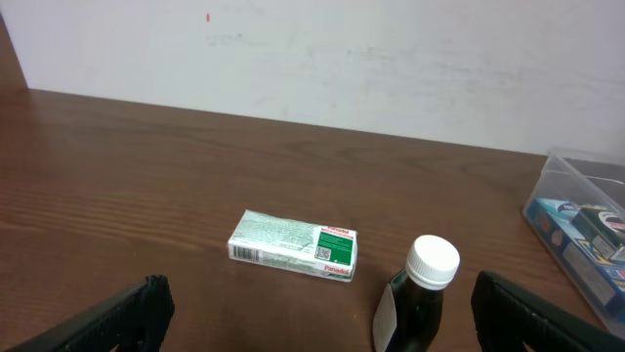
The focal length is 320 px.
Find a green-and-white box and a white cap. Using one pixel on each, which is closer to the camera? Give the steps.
Green-and-white box: at (283, 243), depth ≈ 30.4 cm
White cap: at (433, 262), depth ≈ 19.3 cm
Depths: 19.3 < 30.4
Answer: white cap
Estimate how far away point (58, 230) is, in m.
0.322
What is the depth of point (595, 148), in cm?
61.6
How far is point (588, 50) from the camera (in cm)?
52.5
